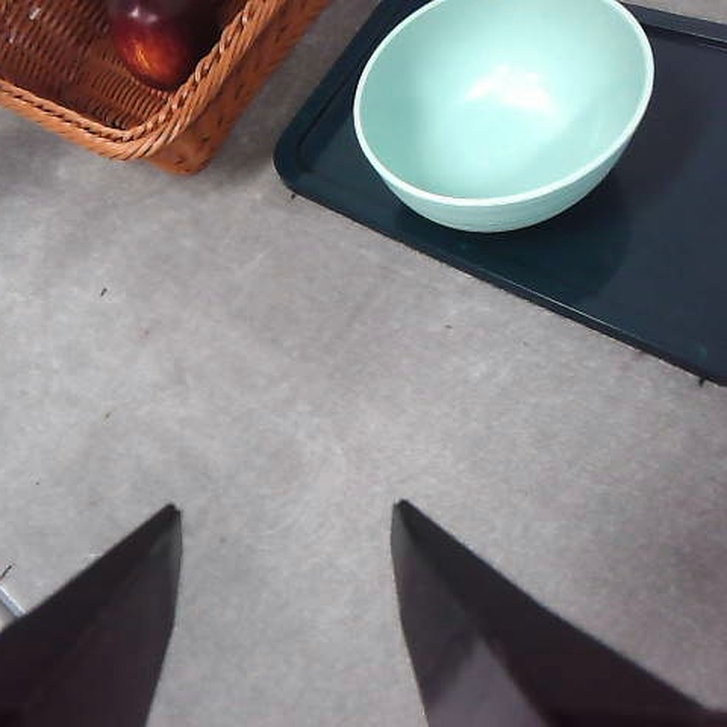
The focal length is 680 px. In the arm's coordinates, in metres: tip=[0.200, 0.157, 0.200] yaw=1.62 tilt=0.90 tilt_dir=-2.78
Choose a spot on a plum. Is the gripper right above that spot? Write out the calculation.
Plum: at (155, 34)
Going straight down, the gripper lands at: (443, 629)
Error right in the image ≈ -0.114 m
Error up in the image ≈ 0.302 m
Image right, in the arm's axes = (cos(yaw), sin(yaw)) = (cos(1.62), sin(1.62)) = (-0.049, 0.999)
Image up, in the arm's axes = (-sin(yaw), cos(yaw)) = (-0.999, -0.049)
Move = error right * image right + error up * image up = -0.114 * (-0.049, 0.999) + 0.302 * (-0.999, -0.049) = (-0.296, -0.129) m
New position = tip + move = (0.200, 0.157) + (-0.296, -0.129) = (-0.096, 0.028) m
Distance to move = sqrt((-0.296)^2 + (-0.129)^2) = 0.323 m
Lined up (within 0.02 m)? 0.323 >= 0.02, so no
